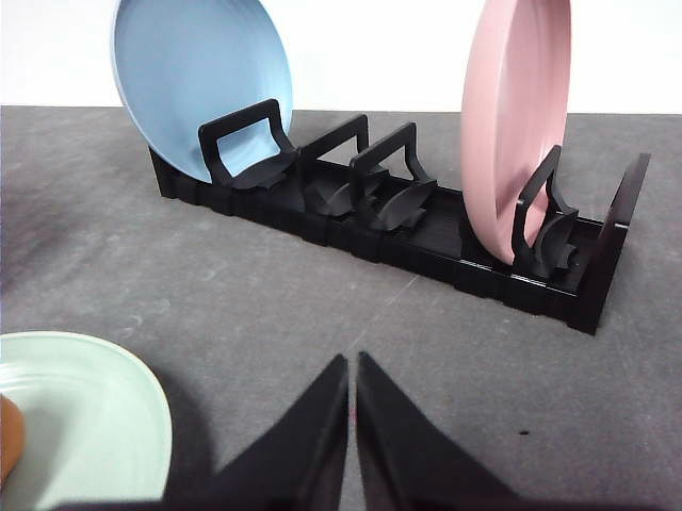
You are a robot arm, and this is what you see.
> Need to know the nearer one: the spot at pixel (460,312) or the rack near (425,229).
The spot at pixel (460,312) is nearer.
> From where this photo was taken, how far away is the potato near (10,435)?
The camera is 218 millimetres from the potato near (10,435).
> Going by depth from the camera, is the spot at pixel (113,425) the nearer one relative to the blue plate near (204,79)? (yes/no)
yes
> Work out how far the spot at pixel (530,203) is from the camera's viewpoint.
That's 306 millimetres.
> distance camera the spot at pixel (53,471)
Maybe 225 millimetres.
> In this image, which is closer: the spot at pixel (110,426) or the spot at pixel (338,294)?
The nearer one is the spot at pixel (110,426).
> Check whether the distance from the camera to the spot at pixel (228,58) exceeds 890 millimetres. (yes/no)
no
